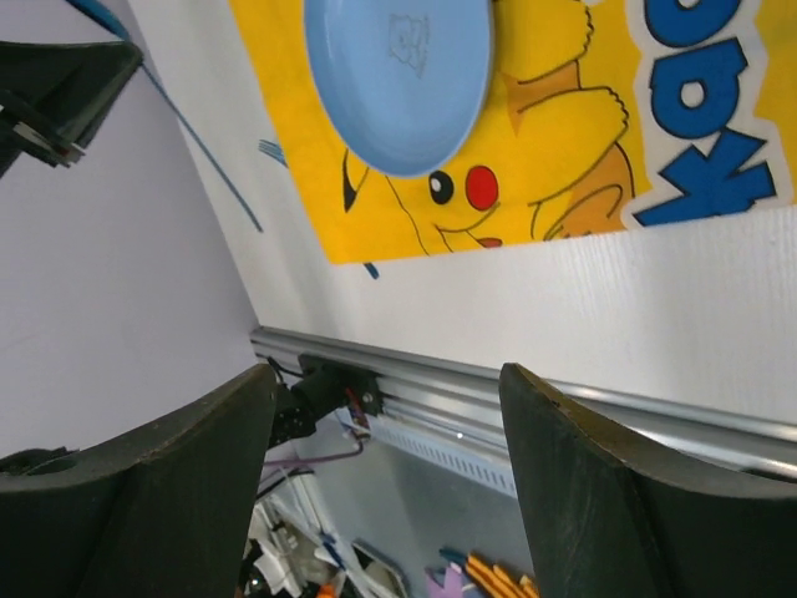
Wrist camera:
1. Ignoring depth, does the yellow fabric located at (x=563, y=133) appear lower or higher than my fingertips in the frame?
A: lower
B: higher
B
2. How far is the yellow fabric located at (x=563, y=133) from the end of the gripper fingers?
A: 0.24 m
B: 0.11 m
A
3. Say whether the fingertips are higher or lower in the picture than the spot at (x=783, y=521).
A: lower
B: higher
B
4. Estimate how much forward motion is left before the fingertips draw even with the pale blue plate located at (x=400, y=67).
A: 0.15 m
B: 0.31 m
B
